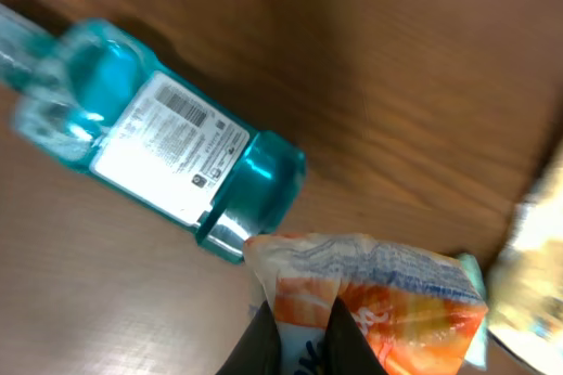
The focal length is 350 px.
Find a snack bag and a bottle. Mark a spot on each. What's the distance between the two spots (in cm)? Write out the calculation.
Snack bag: at (559, 274), depth: about 25.8 cm
Bottle: at (113, 114), depth: about 16.8 cm
Offset in the image plane: about 29.9 cm
Depth offset = 25.8 - 16.8 = 9.0 cm
Distance = sqrt(offset in the image plane^2 + depth offset^2) = sqrt(29.9^2 + 9.0^2) = 31.2 cm
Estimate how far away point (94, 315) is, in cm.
20.3
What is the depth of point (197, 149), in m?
0.180
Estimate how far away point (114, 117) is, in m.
0.168
